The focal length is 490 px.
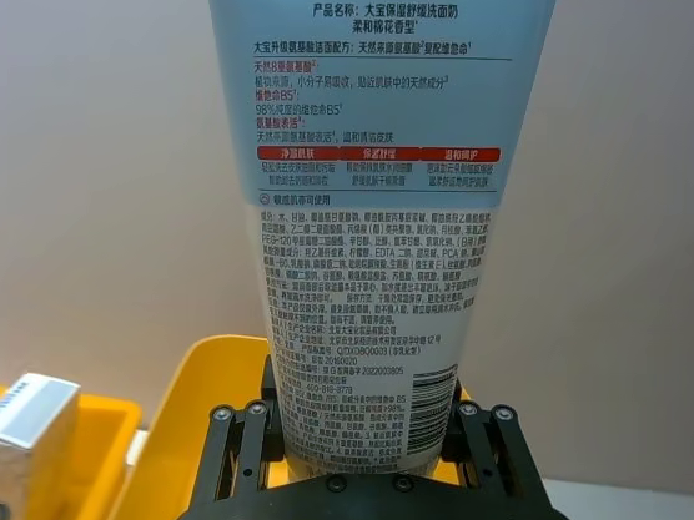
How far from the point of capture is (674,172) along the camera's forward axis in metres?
0.38

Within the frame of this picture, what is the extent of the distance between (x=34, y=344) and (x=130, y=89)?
22.6 cm

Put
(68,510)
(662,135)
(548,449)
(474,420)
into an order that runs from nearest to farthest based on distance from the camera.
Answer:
1. (474,420)
2. (68,510)
3. (662,135)
4. (548,449)

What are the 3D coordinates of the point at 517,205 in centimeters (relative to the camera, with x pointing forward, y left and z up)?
(37.9, -12.9, 4.2)

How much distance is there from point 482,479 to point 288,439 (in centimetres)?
5.4

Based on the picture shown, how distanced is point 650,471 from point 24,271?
23.15 inches

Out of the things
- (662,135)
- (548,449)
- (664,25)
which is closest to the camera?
(664,25)

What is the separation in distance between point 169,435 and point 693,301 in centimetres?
42.2

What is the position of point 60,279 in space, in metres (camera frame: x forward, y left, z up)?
(0.375, 0.225, -0.016)

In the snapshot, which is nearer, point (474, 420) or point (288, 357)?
point (288, 357)

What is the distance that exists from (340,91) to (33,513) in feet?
1.02

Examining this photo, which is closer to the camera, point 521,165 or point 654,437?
point 521,165

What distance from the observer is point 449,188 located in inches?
3.84

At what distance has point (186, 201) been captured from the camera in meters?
0.36

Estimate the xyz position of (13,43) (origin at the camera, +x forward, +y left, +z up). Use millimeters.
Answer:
(320, 222, 145)

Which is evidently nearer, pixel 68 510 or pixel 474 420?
pixel 474 420

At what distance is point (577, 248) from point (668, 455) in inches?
9.56

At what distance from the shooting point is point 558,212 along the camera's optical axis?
1.256 feet

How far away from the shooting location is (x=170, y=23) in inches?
12.69

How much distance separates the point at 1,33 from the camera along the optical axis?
0.32 metres

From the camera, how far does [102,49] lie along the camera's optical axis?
1.064 feet

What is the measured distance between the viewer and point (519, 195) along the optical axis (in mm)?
377

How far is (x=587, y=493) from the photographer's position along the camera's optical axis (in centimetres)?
46.0
